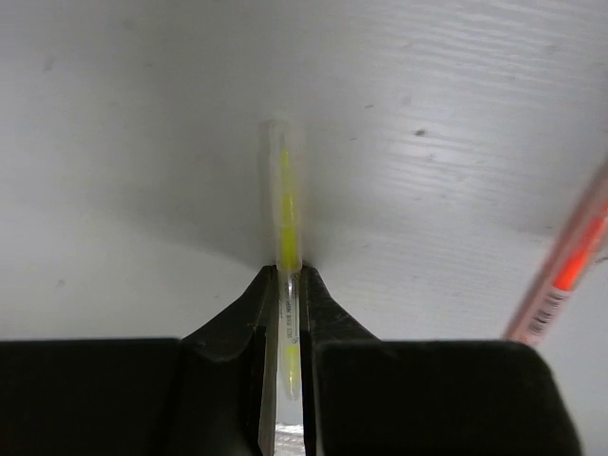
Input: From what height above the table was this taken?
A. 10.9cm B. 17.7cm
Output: A
